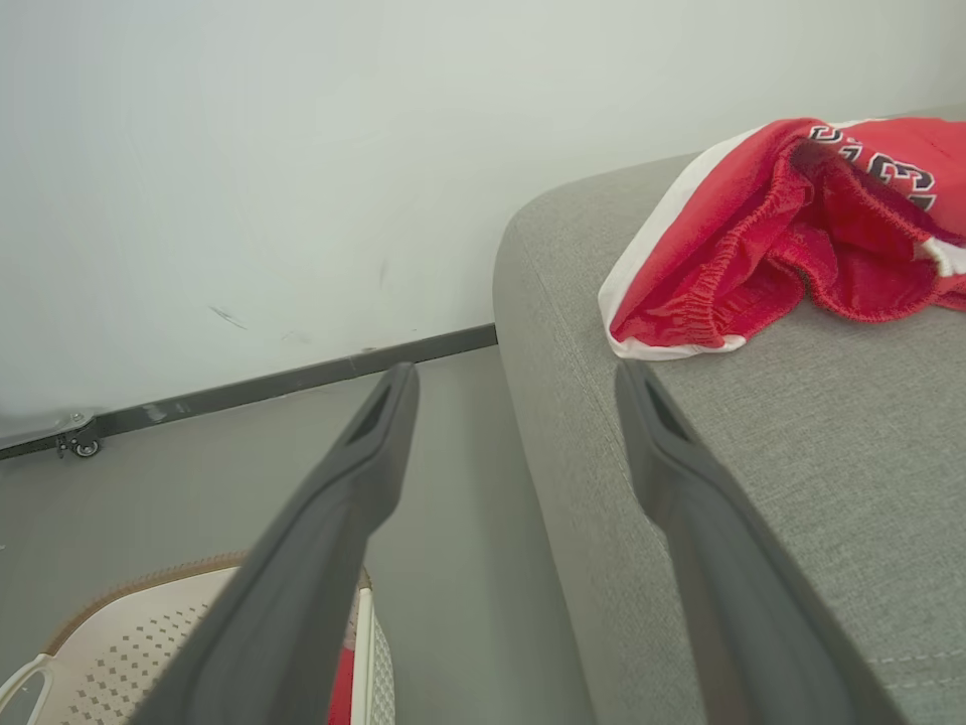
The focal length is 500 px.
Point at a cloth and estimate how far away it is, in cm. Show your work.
Location: (853, 212)
Edges: (786, 120), (814, 300)
Size in pixels = sqrt((814 - 786)^2 + (300 - 120)^2) = 182 px
Physical size: about 9.0 cm
Depth = focal length * physical size / size in pixels = 500 * 9.0 / 182 = 24.7 cm
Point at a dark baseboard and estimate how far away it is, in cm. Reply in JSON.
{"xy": [164, 411], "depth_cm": 90.7}
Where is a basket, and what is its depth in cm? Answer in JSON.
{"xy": [102, 661], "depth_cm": 45.8}
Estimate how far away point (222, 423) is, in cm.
89.2
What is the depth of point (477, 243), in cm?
81.4
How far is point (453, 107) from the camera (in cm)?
68.4
